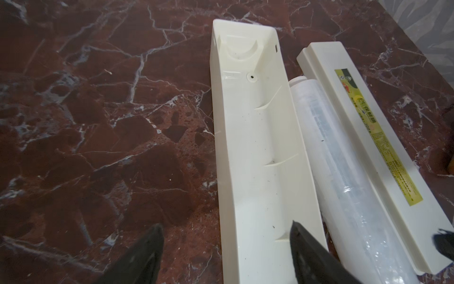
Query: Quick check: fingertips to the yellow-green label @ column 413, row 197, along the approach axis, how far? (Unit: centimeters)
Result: 9.7
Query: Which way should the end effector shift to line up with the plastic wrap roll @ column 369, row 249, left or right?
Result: right
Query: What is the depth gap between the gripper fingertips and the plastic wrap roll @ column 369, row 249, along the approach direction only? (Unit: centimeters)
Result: 3.9
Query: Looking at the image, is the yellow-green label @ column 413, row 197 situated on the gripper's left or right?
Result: right
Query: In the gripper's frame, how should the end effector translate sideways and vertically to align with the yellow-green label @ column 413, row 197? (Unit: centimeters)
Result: 25.5 right / 7.3 down
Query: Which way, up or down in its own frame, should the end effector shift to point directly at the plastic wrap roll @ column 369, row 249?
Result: down
